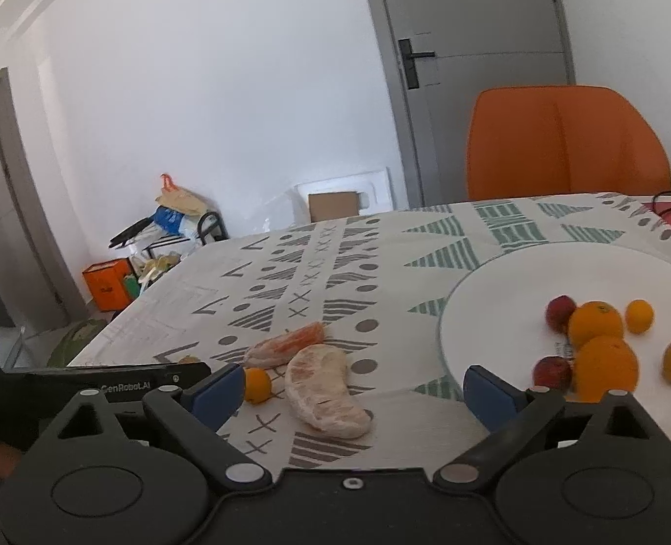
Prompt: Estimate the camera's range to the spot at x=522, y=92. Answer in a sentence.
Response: By my estimate, the spot at x=522, y=92 is 0.630 metres from the camera.

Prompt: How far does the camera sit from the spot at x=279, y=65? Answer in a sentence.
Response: The spot at x=279, y=65 has a depth from the camera of 1.506 metres.

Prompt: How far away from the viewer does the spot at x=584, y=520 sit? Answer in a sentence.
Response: Seen from the camera, the spot at x=584, y=520 lies at a depth of 0.036 metres.

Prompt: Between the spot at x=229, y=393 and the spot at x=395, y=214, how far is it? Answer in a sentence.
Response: Measured in 3D, the distance from the spot at x=395, y=214 to the spot at x=229, y=393 is 0.428 metres.

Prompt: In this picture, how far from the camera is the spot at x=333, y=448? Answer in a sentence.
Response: The spot at x=333, y=448 sits 0.193 metres from the camera.

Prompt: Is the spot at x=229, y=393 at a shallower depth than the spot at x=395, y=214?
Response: Yes

